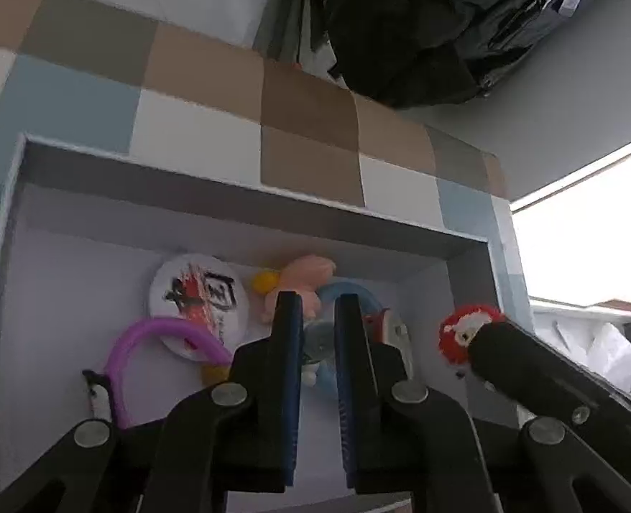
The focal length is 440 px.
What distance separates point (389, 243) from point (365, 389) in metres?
0.097

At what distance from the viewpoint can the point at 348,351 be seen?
0.098 metres

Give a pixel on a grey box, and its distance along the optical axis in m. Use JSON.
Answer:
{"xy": [237, 202], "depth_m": 0.134}

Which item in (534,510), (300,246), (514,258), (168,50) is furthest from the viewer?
(514,258)

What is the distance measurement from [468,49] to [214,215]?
373 mm

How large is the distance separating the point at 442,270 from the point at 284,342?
0.414 feet

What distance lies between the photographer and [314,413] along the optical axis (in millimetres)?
182

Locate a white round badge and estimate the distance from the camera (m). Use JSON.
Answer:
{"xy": [197, 295], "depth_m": 0.164}

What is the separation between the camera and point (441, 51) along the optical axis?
405 millimetres

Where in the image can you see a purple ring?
[144, 342]

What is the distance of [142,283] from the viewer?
0.157m

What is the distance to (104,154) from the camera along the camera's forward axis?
0.102m

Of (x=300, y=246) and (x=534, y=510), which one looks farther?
(x=300, y=246)

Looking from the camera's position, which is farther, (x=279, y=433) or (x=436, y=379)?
(x=436, y=379)

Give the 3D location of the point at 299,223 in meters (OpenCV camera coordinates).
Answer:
(-0.006, -0.011, 0.152)

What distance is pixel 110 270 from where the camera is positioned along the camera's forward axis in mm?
151

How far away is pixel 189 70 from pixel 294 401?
178 millimetres

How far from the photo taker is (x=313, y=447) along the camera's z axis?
0.578ft

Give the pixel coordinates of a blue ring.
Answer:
(369, 299)

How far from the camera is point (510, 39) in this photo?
1.229 feet

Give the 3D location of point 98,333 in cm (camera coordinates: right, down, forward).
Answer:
(-7.6, 2.9, 14.3)
